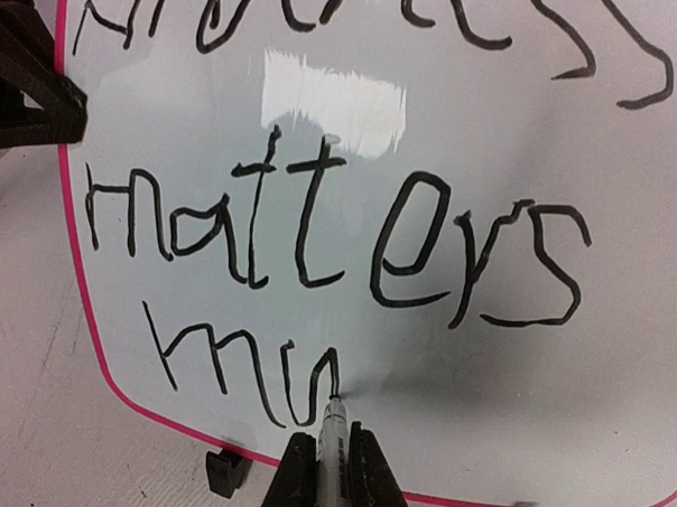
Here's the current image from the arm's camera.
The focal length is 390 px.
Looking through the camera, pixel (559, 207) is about 0.10 m away.
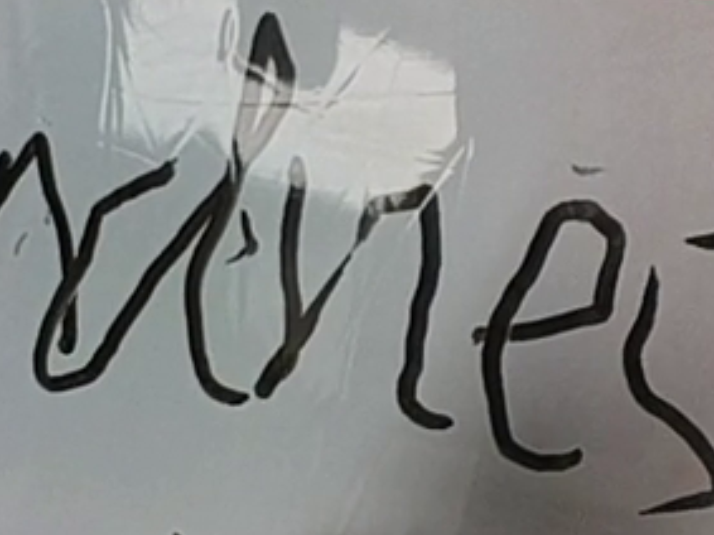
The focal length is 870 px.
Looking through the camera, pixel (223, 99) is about 0.13 m away.
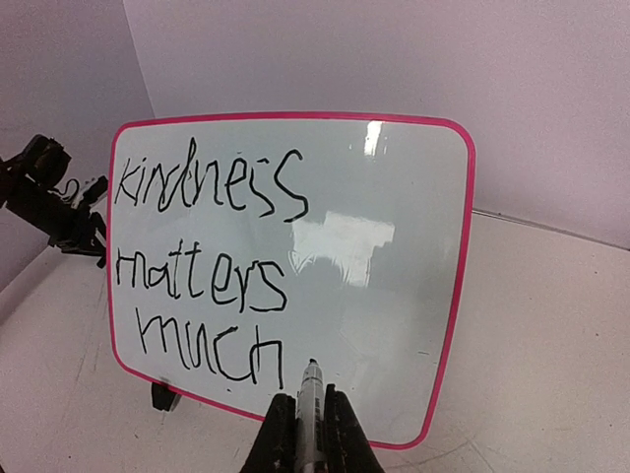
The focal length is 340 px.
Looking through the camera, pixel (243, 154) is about 0.27 m away.
